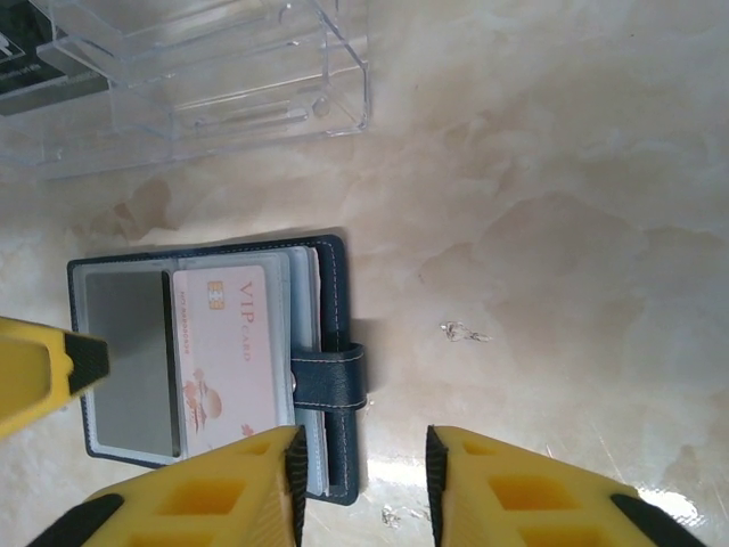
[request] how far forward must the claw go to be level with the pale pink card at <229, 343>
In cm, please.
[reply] Something like 8.4 cm.
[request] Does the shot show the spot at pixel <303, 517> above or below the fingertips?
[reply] The spot at pixel <303, 517> appears below the fingertips in the shot.
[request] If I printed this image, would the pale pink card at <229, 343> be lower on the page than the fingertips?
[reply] No.
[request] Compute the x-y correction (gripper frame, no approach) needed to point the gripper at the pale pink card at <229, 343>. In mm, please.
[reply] Move 55 mm to the left and 30 mm down.
